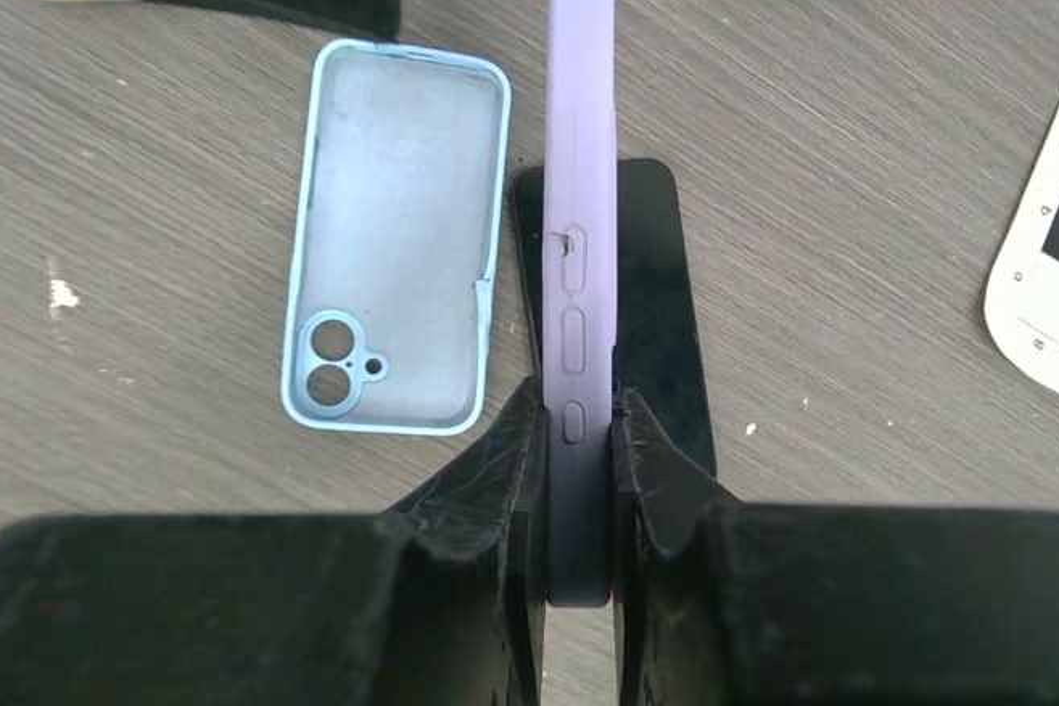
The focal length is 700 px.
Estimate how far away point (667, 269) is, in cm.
29.7
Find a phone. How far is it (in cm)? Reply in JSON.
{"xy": [655, 359], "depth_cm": 29.3}
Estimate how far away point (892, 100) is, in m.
0.33
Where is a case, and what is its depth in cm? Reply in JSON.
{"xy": [409, 110], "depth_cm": 27.9}
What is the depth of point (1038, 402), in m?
0.34
